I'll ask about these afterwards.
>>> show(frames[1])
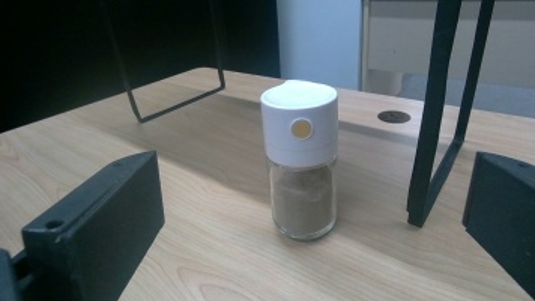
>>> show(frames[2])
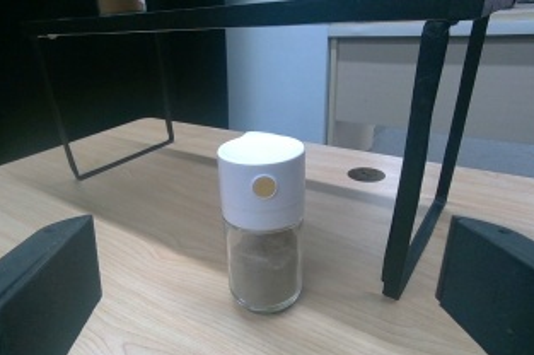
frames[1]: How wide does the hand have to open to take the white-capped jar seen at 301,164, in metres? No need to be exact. 0.06m
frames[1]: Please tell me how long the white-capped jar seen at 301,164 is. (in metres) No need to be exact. 0.16m
